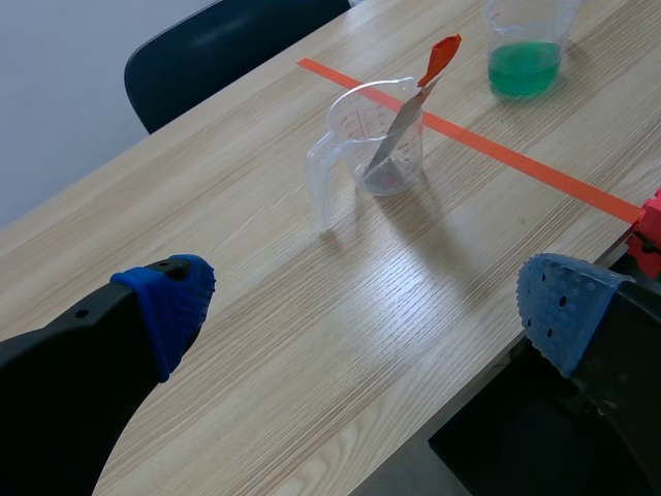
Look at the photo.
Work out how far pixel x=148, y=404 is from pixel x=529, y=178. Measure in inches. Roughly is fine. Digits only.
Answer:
16
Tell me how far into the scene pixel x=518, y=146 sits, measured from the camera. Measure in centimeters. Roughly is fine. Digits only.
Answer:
42
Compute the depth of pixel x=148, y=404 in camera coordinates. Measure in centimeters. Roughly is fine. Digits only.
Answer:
35
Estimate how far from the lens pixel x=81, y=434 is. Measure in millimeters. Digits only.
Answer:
74
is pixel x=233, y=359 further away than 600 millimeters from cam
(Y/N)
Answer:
N.
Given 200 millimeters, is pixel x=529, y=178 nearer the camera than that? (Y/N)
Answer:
N.
